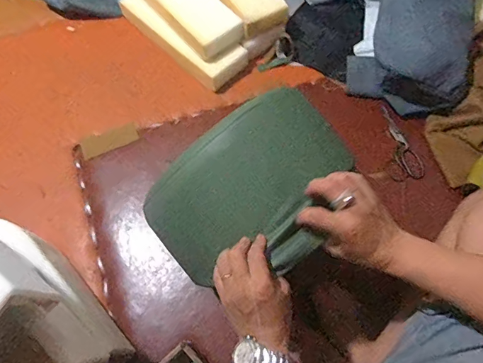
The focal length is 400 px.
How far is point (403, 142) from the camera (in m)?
0.957
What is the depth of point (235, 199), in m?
0.623
